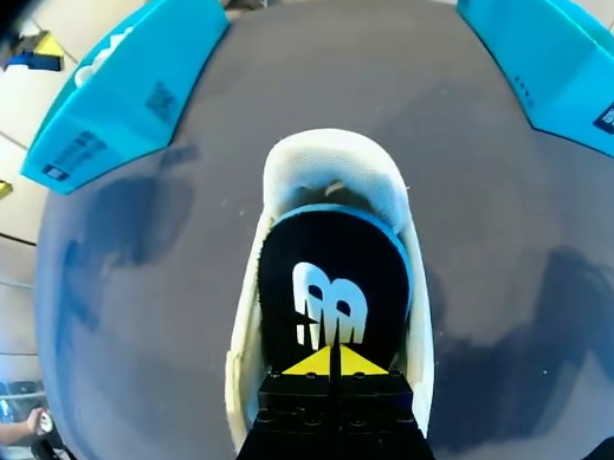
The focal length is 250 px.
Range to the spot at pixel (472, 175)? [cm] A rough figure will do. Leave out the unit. 17
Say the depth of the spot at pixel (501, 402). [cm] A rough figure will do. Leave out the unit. 12
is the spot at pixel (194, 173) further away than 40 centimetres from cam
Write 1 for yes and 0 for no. 0
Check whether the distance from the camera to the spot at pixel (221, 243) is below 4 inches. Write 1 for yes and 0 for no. 0
